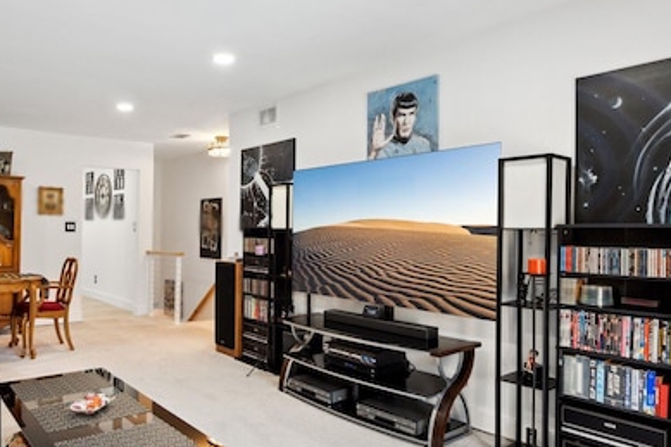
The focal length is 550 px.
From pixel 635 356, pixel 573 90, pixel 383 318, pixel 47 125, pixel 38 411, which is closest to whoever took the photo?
pixel 38 411

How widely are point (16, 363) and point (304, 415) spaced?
2.83 m

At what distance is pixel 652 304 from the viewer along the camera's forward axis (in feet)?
9.17

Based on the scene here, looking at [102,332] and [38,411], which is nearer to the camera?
[38,411]

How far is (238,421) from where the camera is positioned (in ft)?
11.3

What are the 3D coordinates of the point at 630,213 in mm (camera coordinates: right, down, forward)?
(1446, -49, 3006)

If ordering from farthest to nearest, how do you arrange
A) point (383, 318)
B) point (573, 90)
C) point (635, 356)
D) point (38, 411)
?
1. point (383, 318)
2. point (573, 90)
3. point (635, 356)
4. point (38, 411)

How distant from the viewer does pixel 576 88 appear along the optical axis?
3.23m

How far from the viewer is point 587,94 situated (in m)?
3.19

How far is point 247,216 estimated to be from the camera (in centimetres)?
556

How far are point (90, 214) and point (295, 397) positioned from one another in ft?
21.0

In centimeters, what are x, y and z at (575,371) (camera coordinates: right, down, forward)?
(117, 74, 295)

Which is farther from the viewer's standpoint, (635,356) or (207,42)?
(207,42)

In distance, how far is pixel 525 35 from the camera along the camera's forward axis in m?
3.46

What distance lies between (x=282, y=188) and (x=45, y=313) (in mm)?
2653

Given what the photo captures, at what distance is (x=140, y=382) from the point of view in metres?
4.15

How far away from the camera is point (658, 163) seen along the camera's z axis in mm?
2939

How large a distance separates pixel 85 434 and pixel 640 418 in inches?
97.9

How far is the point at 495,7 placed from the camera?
3.28 meters

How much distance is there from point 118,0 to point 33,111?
3149 mm

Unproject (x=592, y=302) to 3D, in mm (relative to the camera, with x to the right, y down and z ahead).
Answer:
(1234, 392, 2910)

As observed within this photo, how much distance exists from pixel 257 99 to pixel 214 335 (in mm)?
2520
